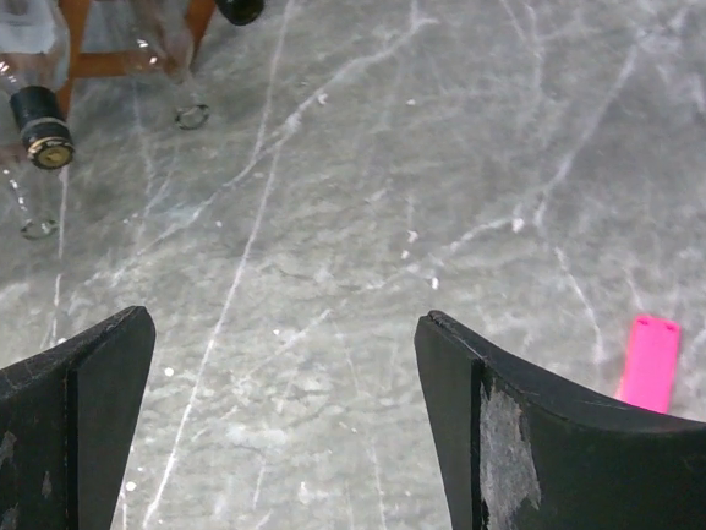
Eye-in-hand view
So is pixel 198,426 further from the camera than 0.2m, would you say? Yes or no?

Yes.

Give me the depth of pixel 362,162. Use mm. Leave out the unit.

442

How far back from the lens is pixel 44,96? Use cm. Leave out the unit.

32.7

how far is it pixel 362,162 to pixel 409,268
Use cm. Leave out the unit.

9.8

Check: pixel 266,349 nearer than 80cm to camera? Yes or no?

Yes.

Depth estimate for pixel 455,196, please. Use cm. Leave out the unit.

42.2

